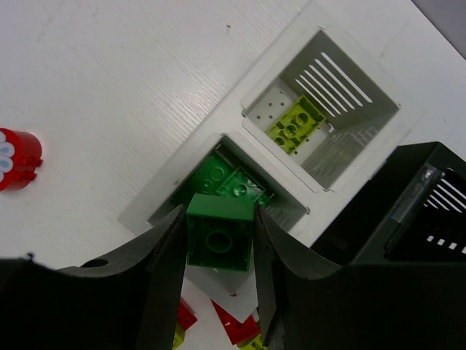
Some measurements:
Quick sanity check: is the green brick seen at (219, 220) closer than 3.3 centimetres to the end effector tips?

yes

